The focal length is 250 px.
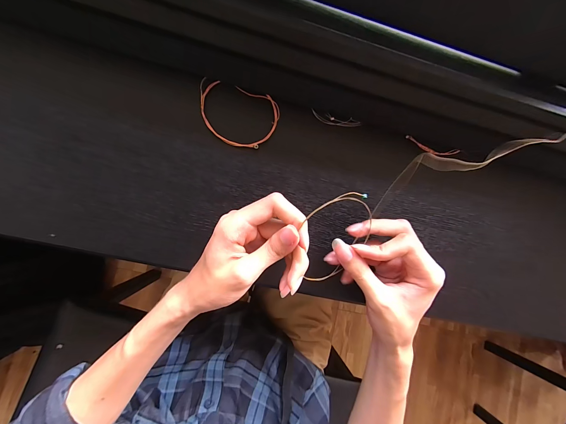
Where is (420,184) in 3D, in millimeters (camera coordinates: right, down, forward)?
(152, -31, 277)

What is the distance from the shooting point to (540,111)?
227mm

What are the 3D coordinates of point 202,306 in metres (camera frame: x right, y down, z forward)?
(-0.068, 0.080, 0.213)

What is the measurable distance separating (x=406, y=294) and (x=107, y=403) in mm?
301

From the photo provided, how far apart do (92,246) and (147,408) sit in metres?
0.220

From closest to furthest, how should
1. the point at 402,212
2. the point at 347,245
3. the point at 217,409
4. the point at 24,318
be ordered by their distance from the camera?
the point at 347,245, the point at 402,212, the point at 217,409, the point at 24,318

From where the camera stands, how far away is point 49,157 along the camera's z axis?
0.793 feet

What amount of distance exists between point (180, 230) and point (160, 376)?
24.3cm

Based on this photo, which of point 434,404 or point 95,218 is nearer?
point 95,218

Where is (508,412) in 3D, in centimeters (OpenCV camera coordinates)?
(99.7, 88.8, 111.1)

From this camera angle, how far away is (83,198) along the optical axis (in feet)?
0.809

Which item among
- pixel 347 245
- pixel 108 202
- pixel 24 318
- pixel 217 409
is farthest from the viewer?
pixel 24 318

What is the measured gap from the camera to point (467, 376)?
1.084 metres

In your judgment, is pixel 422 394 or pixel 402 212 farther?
pixel 422 394

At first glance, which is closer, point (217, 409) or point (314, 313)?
point (217, 409)

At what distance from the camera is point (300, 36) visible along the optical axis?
21.8cm

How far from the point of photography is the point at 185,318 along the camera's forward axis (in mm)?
222

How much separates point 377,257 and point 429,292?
0.057 meters

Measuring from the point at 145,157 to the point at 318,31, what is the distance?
0.197 metres

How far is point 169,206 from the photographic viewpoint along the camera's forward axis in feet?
0.836

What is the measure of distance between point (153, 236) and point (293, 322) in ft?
0.956

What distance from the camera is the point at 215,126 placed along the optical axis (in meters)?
0.250

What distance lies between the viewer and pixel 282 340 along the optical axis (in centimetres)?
40.9
